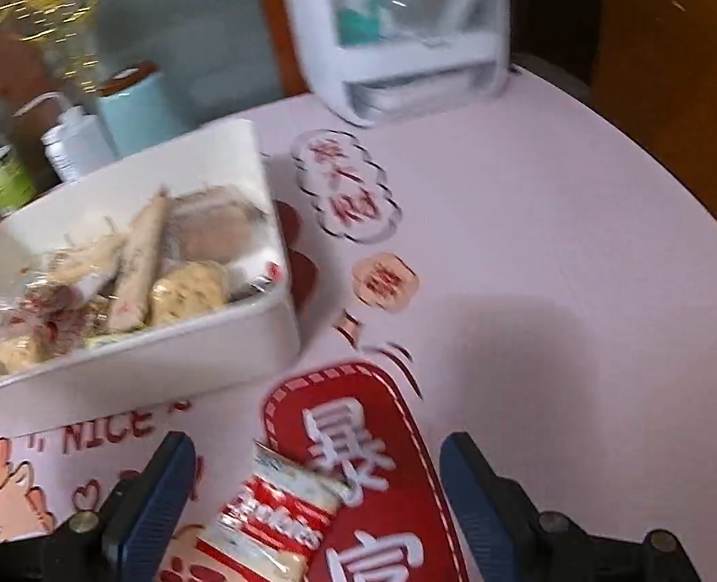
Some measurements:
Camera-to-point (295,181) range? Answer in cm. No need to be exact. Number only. 43
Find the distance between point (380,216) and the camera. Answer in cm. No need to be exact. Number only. 38
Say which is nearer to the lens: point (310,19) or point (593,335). point (593,335)
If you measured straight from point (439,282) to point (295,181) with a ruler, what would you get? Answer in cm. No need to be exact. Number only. 20
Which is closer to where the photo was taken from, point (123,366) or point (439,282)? point (123,366)
